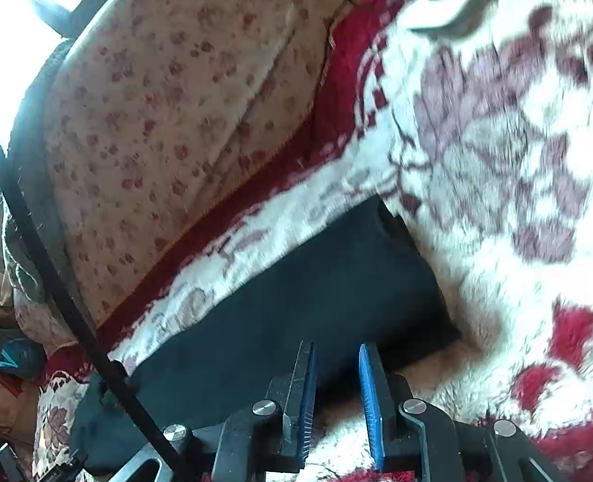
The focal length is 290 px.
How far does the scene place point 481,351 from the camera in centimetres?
11.5

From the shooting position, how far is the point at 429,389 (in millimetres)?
122

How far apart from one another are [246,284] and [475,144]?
189 millimetres

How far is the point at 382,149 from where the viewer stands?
0.280 m

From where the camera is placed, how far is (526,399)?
8.2 cm

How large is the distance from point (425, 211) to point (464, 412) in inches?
5.55

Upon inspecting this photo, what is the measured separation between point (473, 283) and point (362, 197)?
132 mm

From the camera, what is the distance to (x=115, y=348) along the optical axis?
1.723ft

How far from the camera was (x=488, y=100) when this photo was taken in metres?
0.127

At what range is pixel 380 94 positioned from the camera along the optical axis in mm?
265

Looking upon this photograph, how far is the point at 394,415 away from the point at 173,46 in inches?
23.67

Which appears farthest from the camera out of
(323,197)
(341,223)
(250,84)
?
(250,84)

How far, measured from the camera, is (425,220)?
0.639 feet

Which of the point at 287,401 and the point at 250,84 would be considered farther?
the point at 250,84

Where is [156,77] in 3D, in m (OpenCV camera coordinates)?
(-0.268, -0.310, 0.446)

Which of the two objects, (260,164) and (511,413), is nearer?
(511,413)

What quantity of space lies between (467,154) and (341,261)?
0.108 metres

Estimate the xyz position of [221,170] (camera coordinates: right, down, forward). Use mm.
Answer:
(-124, -117, 466)

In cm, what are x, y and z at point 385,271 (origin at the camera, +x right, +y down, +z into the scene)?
(4.5, 1.5, 14.2)

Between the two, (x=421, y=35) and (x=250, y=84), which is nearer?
(x=421, y=35)

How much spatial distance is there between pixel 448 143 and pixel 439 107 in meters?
0.029

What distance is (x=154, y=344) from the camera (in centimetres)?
35.5

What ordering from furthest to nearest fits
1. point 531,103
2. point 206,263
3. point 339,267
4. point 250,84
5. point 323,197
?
point 250,84
point 206,263
point 323,197
point 339,267
point 531,103
